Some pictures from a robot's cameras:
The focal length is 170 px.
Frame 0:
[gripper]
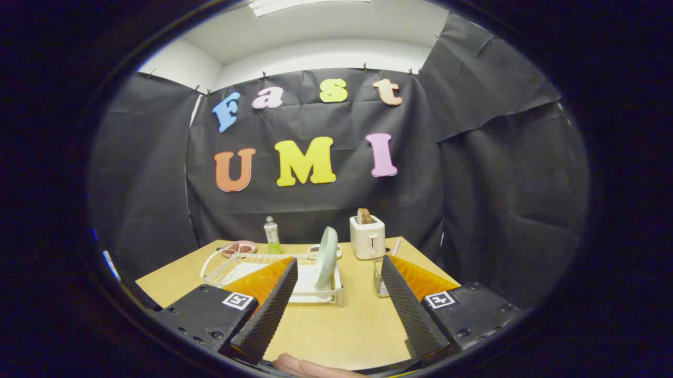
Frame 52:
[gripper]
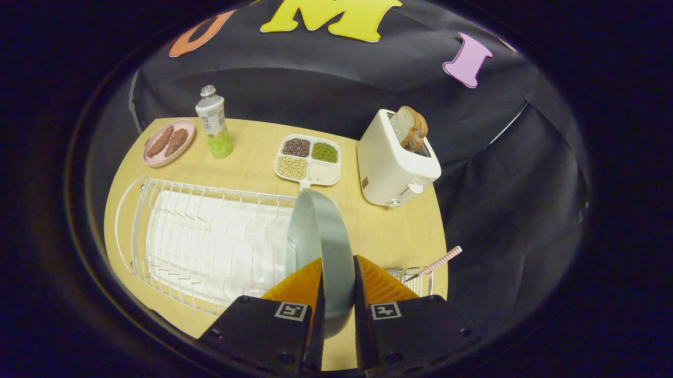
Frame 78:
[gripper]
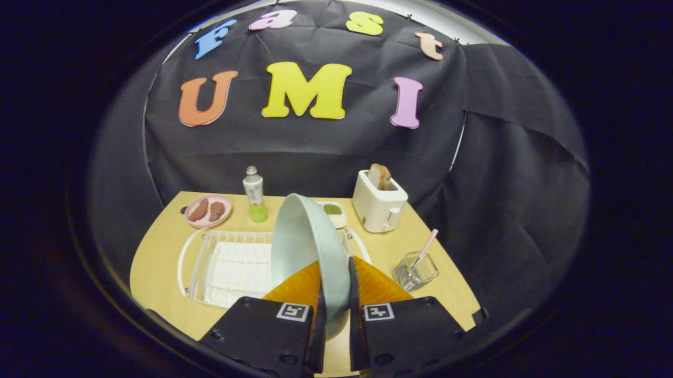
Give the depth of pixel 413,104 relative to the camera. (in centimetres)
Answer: about 66.5 cm
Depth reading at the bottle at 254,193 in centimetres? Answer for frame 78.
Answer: about 50.2 cm
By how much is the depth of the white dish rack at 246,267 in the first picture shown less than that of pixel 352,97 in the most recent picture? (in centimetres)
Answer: 9.8 cm
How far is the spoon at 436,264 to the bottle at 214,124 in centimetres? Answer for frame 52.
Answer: about 54.0 cm
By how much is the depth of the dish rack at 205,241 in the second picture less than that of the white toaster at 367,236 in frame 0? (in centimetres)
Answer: 39.0 cm
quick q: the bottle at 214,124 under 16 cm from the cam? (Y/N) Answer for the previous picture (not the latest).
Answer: N
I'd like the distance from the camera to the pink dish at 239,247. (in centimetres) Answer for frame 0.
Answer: about 74.0 cm
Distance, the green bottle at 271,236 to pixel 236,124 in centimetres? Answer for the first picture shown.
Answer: about 90.7 cm
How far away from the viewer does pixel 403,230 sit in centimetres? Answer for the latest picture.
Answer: about 61.3 cm
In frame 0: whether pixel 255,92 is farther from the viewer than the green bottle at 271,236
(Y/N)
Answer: Y
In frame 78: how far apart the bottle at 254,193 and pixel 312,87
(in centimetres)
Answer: about 54.0 cm
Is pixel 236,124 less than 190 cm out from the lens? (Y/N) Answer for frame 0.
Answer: Y
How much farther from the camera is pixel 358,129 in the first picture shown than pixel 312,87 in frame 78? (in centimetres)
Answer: 40.8 cm
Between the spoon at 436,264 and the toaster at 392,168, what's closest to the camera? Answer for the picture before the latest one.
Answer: the spoon
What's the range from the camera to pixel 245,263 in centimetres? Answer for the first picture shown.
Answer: about 56.0 cm
